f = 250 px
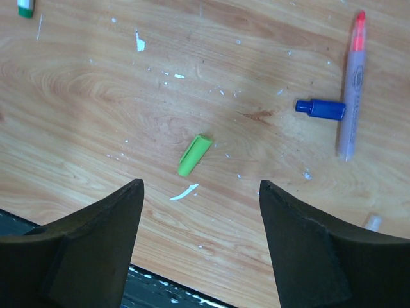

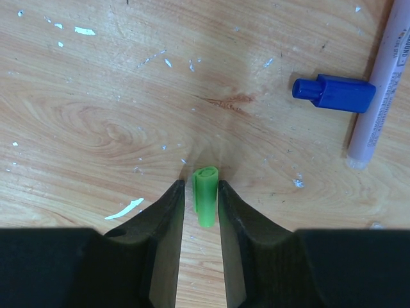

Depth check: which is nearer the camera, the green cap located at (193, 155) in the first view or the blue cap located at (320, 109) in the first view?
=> the blue cap
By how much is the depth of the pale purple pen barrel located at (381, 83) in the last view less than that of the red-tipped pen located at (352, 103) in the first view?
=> 73 mm
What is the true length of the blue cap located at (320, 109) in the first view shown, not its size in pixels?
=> 35 mm
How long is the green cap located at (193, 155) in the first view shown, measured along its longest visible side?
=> 42 mm
